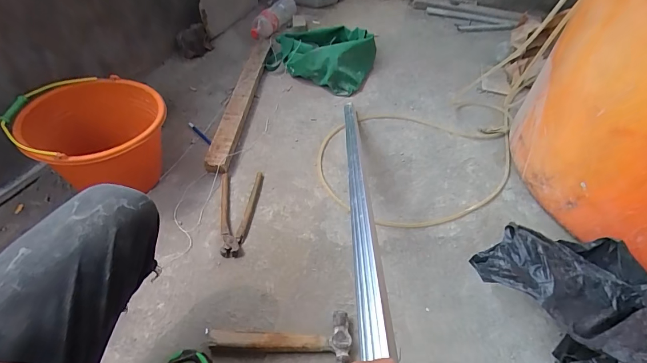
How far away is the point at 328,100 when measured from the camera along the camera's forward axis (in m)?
1.208

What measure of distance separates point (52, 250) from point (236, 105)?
0.769 metres

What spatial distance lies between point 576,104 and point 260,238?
2.408ft

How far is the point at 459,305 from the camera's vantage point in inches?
28.22

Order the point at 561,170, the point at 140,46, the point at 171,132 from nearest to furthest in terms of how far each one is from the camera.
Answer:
the point at 561,170
the point at 171,132
the point at 140,46

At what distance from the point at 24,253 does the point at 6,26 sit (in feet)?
2.301

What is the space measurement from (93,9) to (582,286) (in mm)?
1381

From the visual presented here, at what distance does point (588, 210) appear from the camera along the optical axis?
751 millimetres

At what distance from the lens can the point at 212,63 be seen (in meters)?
1.314

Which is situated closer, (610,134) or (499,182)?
(610,134)

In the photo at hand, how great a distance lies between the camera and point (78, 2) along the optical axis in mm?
1013

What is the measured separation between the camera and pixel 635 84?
2.055 feet

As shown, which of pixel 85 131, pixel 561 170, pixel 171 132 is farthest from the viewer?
pixel 171 132

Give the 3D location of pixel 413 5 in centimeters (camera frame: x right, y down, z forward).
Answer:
(39.1, -76.6, 154.9)

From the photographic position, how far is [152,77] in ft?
4.063

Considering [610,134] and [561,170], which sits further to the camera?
[561,170]

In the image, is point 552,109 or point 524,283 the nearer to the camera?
point 524,283

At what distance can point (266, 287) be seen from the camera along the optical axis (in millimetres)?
738

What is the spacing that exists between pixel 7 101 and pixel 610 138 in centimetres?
126.5

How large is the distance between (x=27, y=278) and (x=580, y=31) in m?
0.996

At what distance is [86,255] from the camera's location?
0.406 m

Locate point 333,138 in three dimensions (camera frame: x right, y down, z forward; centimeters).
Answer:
(2.9, -12.5, 105.0)

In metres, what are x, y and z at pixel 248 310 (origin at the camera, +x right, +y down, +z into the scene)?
(-0.147, 0.256, 0.705)
